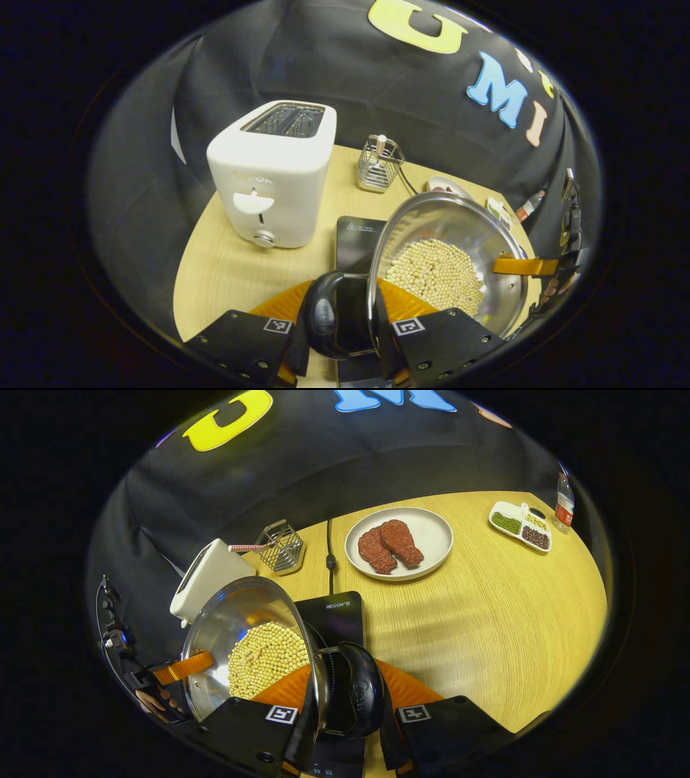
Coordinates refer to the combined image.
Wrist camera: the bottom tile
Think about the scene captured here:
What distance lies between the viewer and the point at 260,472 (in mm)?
344

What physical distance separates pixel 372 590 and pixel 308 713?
0.790 feet

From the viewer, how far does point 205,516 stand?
1.393 feet

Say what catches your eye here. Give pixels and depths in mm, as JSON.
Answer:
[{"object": "wooden table", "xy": [487, 606], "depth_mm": 189}]

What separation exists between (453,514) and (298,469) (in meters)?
0.402

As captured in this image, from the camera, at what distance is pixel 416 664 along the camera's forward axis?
190mm

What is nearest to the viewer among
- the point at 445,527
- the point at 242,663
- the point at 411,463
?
the point at 242,663

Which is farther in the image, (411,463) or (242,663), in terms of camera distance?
(411,463)

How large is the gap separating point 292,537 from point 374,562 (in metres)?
0.214

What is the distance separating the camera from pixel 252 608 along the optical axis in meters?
0.208

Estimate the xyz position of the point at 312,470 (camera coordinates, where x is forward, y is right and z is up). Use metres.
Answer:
(0.363, -0.087, 0.334)

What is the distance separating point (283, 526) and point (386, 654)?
0.351m

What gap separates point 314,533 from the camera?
462 millimetres

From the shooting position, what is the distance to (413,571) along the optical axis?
0.273 metres

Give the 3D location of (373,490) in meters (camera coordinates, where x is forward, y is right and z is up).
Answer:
(0.411, 0.078, 0.290)

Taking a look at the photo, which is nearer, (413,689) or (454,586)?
(413,689)

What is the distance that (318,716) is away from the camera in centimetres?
7.0

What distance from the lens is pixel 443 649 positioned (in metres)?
0.187
